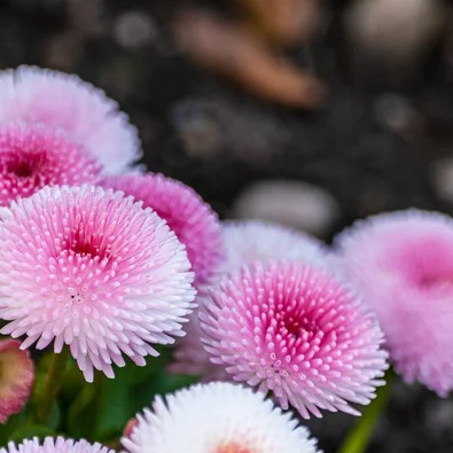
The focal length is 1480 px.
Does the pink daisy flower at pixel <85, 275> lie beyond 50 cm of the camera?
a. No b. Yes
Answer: a
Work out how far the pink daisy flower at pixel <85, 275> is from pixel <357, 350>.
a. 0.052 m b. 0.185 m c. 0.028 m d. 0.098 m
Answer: a
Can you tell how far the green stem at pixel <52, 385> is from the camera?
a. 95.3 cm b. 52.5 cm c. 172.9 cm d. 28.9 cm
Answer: d
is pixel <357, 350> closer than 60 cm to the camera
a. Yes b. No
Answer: a
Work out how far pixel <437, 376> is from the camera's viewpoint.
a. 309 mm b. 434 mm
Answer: a
